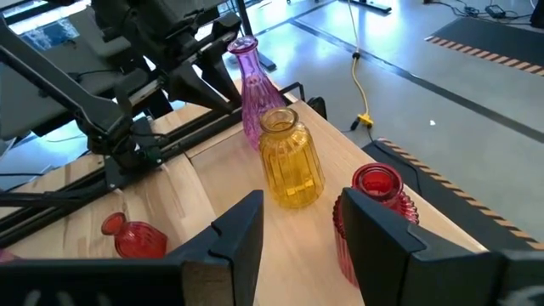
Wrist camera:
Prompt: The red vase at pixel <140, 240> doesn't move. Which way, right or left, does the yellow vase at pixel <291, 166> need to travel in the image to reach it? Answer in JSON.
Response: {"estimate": "left"}

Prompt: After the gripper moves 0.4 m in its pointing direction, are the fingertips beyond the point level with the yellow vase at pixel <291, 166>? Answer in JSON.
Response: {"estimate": true}

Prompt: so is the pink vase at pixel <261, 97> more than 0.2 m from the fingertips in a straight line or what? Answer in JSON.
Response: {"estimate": true}

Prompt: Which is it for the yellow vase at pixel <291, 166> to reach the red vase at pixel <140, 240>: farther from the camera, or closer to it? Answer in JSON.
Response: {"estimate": "farther"}

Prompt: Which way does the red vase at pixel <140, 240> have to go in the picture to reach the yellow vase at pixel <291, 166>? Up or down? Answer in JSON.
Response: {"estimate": "up"}

